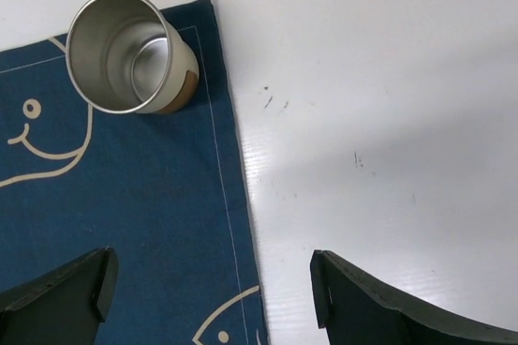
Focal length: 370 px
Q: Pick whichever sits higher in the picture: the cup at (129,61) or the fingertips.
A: The cup at (129,61) is higher in the picture.
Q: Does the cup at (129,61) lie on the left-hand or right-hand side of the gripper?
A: The answer is left.
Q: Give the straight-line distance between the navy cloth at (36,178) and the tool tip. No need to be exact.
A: roughly 29 cm
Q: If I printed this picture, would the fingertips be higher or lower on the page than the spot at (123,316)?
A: In the picture, the fingertips appear higher than the spot at (123,316).
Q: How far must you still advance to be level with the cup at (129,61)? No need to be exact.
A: It's 21 cm.
